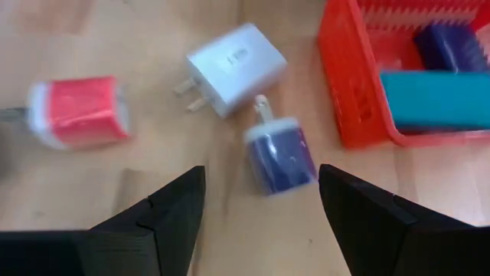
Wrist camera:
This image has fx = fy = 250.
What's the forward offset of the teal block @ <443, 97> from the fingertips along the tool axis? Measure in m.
In the gripper's forward direction, the gap from the tips to the teal block @ <443, 97> measures 0.048 metres.

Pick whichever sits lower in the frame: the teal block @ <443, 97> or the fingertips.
In the frame, the fingertips appear lower than the teal block @ <443, 97>.

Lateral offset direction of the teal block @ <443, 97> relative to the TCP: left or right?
The side of the gripper that the teal block @ <443, 97> is on is the right.

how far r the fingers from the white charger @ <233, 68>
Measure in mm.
Straight-line range from the fingertips to the white charger @ <233, 68>: 65 millimetres.

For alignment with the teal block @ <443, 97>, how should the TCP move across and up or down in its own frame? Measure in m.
The alignment correction needed for the teal block @ <443, 97> in the gripper's own frame is 0.106 metres right and 0.026 metres up.

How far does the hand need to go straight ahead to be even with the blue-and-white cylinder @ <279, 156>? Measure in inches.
Ignoring sideways offset, the blue-and-white cylinder @ <279, 156> is ahead of the fingertips along the approach axis by 0.5 inches.

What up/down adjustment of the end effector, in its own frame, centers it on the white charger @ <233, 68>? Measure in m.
The TCP, moving up or down in the gripper frame to center on the white charger @ <233, 68>, needs to go 0.042 metres up.

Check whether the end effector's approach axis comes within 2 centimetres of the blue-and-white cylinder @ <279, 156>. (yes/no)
Yes.

